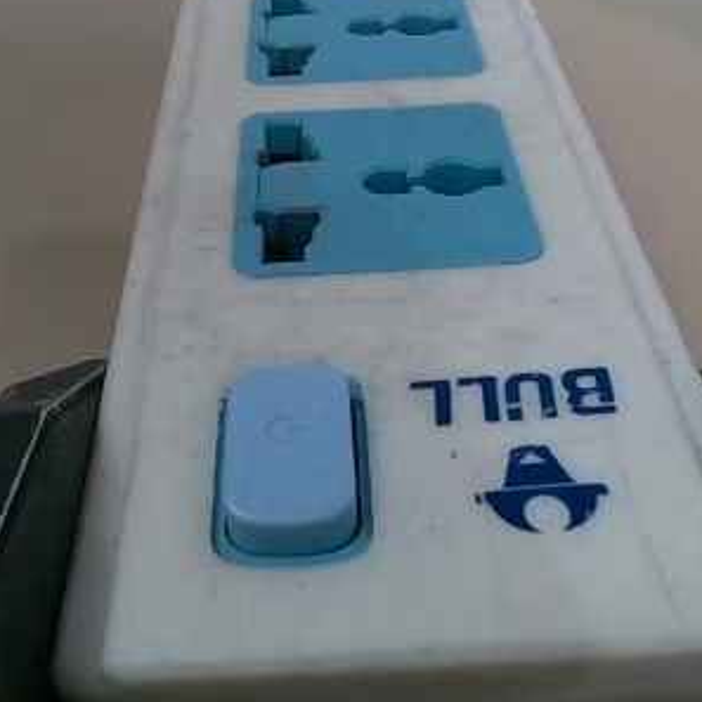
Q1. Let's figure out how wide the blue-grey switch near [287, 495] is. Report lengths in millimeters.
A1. About 10 millimeters across.

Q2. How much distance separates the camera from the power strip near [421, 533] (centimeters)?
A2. Around 7.0 centimeters.

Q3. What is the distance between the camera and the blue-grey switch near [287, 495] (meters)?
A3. I'd say 0.069 meters.

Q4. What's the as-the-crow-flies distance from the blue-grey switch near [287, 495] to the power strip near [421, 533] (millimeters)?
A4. Straight line: 10 millimeters.

